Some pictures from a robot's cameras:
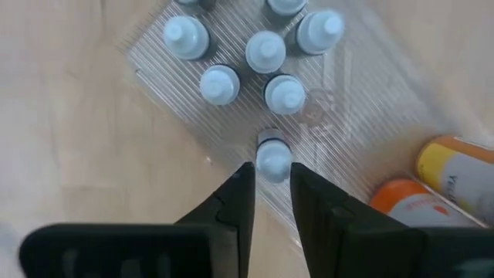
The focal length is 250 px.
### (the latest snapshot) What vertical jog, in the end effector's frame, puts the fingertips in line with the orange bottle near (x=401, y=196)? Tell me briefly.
2.2 cm down relative to the gripper axis.

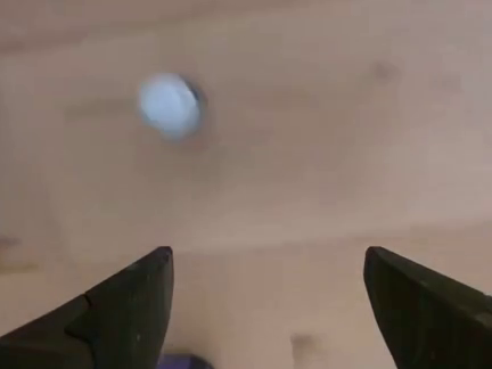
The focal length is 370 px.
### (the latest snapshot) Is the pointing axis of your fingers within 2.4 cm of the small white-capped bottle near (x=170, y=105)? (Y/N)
N

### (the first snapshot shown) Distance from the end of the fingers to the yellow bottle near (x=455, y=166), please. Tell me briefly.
Around 9.6 cm to the yellow bottle near (x=455, y=166).

